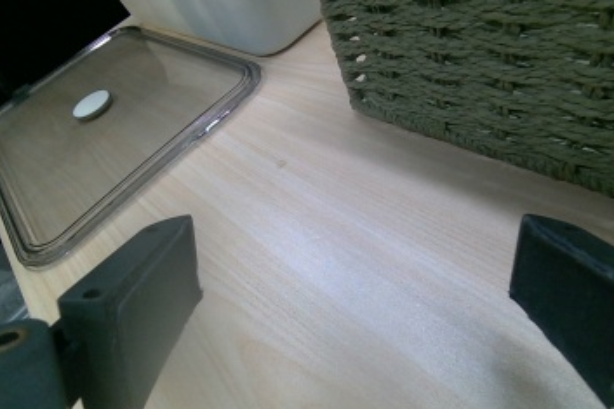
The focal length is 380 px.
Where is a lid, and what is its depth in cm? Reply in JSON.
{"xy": [77, 143], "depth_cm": 30.9}
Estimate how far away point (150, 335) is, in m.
0.072
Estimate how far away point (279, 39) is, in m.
0.282
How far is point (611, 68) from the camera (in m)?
0.110
